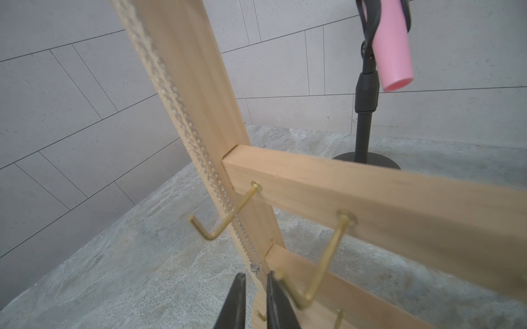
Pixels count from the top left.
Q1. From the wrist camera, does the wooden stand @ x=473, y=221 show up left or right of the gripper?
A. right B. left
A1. A

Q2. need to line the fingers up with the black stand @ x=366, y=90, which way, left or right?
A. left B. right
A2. B

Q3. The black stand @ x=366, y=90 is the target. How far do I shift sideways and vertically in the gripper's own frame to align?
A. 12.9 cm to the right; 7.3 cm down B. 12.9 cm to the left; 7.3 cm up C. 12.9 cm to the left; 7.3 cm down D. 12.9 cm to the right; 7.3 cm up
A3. D

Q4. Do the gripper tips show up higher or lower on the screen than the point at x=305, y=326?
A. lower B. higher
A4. B

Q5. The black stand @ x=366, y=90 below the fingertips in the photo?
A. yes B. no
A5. B

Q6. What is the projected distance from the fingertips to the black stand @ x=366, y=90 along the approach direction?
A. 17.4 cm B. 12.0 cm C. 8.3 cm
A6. A

